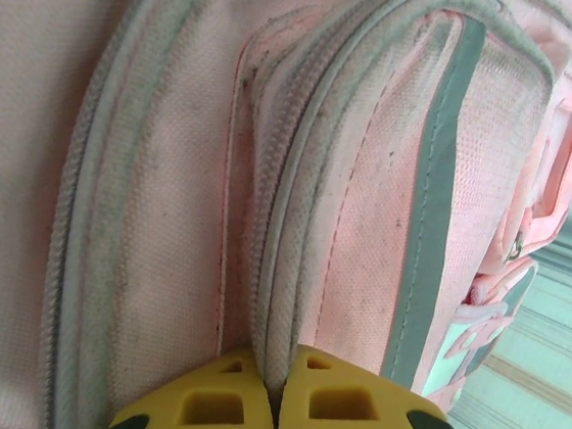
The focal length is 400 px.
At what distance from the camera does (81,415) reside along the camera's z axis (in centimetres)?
7.0

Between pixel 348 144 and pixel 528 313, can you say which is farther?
pixel 528 313

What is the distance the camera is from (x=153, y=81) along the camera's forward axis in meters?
0.07

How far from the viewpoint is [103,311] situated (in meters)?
0.07

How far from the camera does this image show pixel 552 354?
68.6 cm

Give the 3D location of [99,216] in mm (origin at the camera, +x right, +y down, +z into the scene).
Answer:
(-31, 0, 66)

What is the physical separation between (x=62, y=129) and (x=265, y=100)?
38 millimetres

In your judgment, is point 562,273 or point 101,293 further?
point 562,273

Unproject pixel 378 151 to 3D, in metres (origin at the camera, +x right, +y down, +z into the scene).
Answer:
(0.021, -0.014, 0.090)

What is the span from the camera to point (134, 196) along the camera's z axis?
0.07m

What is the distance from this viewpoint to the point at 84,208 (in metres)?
0.07

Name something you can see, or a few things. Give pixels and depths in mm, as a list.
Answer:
- student bag (356, 234): 95 mm

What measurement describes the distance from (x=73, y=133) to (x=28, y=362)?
45mm

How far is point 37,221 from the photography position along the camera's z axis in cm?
7.2

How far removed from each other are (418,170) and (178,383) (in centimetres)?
7.4

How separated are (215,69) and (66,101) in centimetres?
2.8

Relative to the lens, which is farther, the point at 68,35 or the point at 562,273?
the point at 562,273

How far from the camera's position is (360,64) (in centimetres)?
7.5
